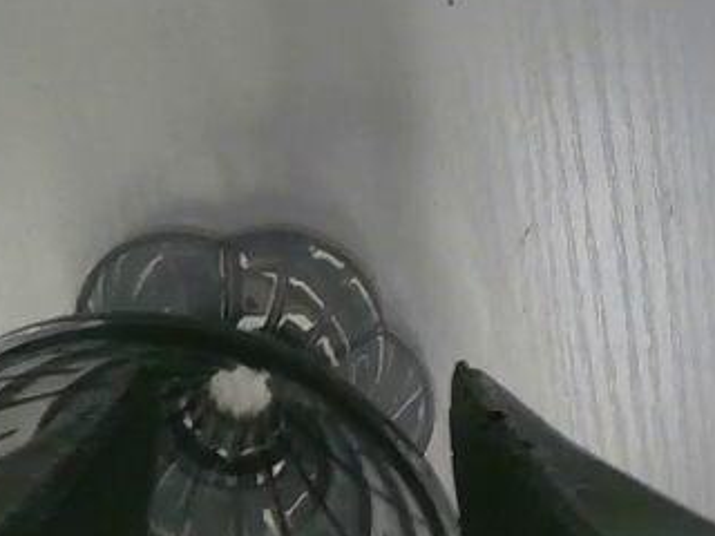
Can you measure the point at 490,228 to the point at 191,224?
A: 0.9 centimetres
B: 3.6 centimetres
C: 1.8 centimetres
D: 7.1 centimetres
D: 7.1 centimetres
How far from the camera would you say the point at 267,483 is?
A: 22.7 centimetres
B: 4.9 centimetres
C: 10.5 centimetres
A: 22.7 centimetres
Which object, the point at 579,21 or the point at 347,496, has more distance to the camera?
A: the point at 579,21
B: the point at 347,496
B: the point at 347,496
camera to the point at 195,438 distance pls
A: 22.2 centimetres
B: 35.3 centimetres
A: 22.2 centimetres
